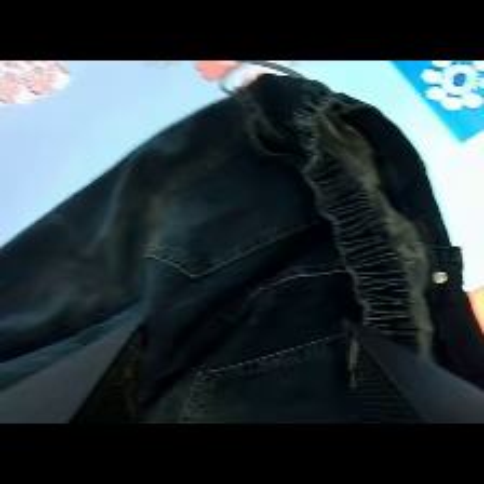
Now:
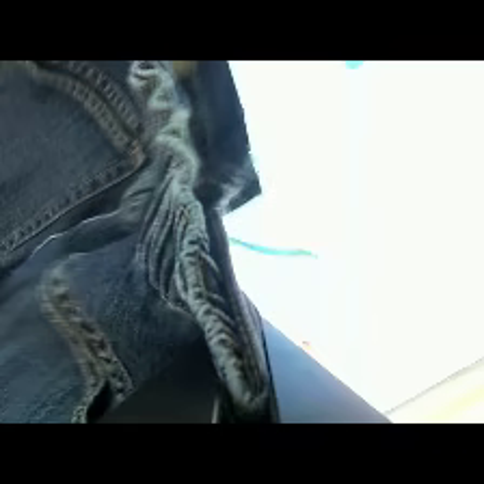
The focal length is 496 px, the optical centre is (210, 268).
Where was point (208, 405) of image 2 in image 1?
on the gripper
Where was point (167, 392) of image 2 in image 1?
on the gripper
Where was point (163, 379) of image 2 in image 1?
on the gripper
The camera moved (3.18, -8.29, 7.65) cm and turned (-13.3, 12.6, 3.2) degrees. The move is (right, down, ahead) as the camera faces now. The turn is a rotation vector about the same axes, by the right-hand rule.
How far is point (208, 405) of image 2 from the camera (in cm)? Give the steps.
Match in image 1: it moves with the camera, so can't triangulate
Estimated depth: about 11.1 cm
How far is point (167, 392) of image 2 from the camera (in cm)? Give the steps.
Match in image 1: it moves with the camera, so can't triangulate
Estimated depth: about 11.4 cm
